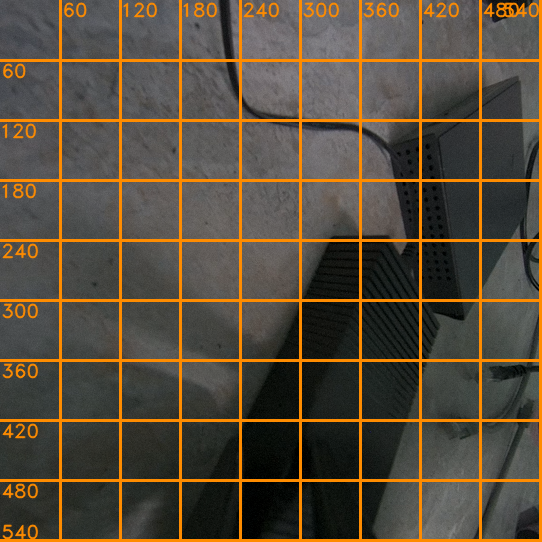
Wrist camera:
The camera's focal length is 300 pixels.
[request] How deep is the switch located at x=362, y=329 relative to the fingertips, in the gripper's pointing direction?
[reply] 1.8 centimeters
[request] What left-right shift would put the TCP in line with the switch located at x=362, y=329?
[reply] right: 2.9 centimeters
